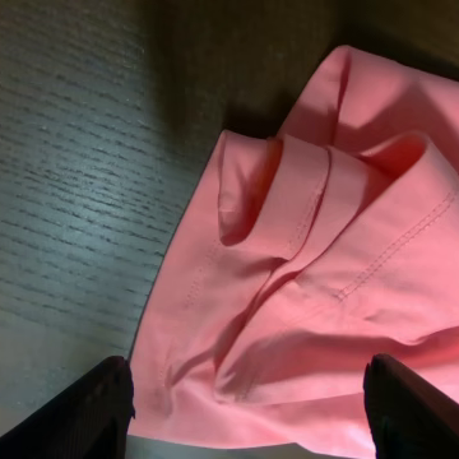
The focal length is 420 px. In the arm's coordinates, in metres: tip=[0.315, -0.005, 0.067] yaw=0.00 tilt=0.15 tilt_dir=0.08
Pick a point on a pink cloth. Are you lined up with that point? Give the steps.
Pink cloth: pixel (422, 231)
Where the gripper would land: (220, 245)
Error right in the image ≈ 0.069 m
Error up in the image ≈ 0.010 m
Image right, in the arm's axes = (cos(yaw), sin(yaw)) = (cos(0.00), sin(0.00)) = (1.000, 0.000)
Image up, in the arm's axes = (-sin(yaw), cos(yaw)) = (0.000, 1.000)
Move = error right * image right + error up * image up = 0.069 * (1.000, 0.000) + 0.010 * (0.000, 1.000) = (0.069, 0.010) m
New position = tip + move = (0.315, -0.005) + (0.069, 0.010) = (0.384, 0.005) m
Length of the move = sqrt(0.069^2 + 0.010^2) = 0.070 m
Lined up (within 0.02 m)? 0.070 >= 0.02, so no
